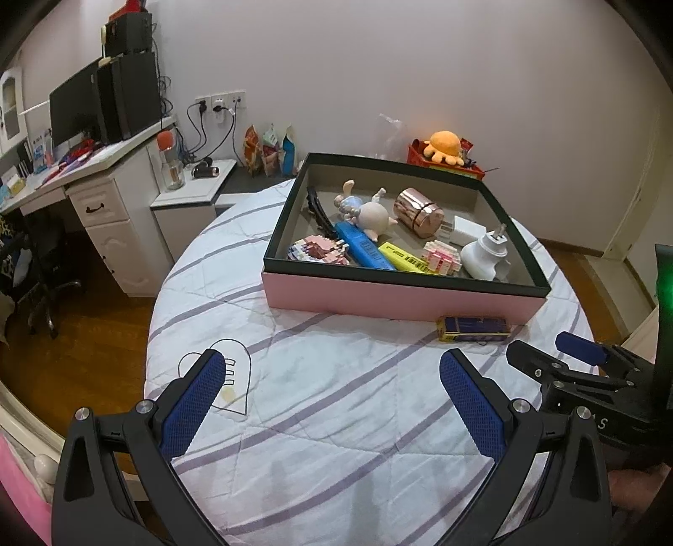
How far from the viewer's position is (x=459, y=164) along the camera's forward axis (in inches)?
37.93

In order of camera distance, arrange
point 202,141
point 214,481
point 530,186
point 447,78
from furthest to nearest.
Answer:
point 530,186
point 202,141
point 447,78
point 214,481

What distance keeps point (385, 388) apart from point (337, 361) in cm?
4.4

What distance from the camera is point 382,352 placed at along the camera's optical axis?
210 mm

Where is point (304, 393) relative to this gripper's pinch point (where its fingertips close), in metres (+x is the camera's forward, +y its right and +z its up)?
(0.051, -0.019, -0.053)

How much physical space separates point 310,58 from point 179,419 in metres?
1.218

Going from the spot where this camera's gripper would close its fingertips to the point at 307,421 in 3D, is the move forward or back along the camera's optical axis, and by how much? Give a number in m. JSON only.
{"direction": "forward", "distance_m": 0.036}

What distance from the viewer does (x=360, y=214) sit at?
28.6cm

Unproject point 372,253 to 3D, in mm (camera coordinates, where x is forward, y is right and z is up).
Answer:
(268, 44, 24)

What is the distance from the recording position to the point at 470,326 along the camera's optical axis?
21.9 centimetres

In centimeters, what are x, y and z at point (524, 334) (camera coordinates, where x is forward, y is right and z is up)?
(22.2, 21.5, -6.4)

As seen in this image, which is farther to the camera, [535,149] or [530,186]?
[530,186]

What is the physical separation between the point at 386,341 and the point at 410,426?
0.078 m

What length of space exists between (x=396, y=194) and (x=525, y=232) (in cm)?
24.8

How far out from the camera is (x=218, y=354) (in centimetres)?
10.1

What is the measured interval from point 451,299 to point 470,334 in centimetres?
4.2

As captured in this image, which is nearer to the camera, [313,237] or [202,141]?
[313,237]

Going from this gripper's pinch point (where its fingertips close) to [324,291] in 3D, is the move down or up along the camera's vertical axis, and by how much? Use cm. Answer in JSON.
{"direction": "up", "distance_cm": 2.3}

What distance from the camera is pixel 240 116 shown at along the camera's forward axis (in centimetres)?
97.7

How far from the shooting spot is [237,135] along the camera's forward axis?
1045 millimetres

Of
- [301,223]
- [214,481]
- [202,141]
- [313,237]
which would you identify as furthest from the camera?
[202,141]

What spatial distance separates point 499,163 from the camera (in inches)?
44.73

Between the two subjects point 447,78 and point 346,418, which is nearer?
point 346,418

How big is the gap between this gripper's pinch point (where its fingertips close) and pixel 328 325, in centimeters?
9.6

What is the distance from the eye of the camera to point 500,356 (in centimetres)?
20.7

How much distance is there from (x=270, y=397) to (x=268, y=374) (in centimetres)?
2.0

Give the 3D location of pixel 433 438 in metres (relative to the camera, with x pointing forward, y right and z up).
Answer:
(0.157, 0.078, -0.123)
